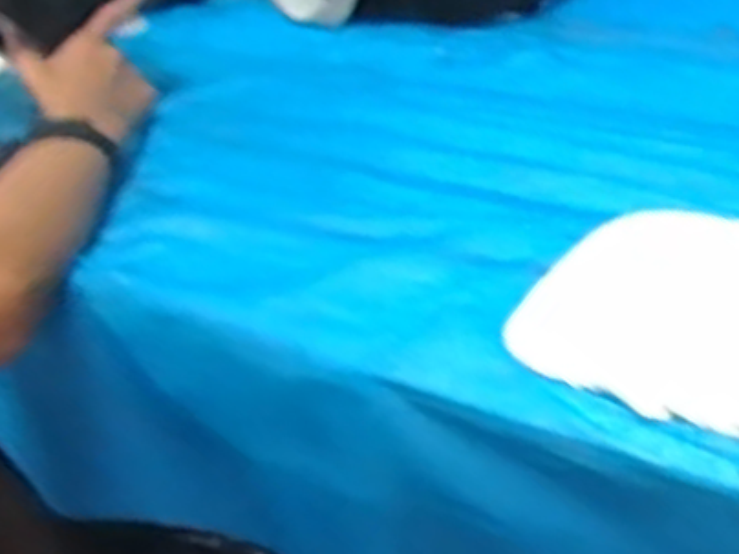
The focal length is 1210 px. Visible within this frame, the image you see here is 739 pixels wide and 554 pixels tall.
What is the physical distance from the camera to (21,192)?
0.871 m

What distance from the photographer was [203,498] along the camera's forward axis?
93.0cm

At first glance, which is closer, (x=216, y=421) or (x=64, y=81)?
(x=216, y=421)

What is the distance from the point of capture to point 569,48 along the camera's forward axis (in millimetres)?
1051

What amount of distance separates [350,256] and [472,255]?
7.7cm

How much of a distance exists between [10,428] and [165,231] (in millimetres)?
203

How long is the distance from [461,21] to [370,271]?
0.454 meters

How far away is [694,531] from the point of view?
1.892 feet

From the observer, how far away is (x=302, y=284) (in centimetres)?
75.8

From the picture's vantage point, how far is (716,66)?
955 mm

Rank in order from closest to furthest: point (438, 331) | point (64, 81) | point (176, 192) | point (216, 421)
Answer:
point (438, 331)
point (216, 421)
point (176, 192)
point (64, 81)

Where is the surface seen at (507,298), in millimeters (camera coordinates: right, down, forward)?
(82, 13, 714)

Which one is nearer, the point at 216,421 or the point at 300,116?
the point at 216,421

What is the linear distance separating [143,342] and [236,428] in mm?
85

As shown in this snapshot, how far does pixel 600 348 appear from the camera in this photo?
2.205 ft

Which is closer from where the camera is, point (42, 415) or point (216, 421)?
point (216, 421)

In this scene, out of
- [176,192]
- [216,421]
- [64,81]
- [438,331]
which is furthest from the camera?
[64,81]

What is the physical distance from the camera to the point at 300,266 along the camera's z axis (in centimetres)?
78.1

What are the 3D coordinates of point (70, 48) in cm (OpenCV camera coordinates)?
(-24.3, -19.3, 105.7)

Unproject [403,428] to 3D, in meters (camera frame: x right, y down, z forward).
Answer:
(0.021, 0.082, 0.682)

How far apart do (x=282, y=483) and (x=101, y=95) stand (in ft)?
1.328

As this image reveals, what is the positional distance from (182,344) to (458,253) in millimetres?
183

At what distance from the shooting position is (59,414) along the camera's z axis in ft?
3.122
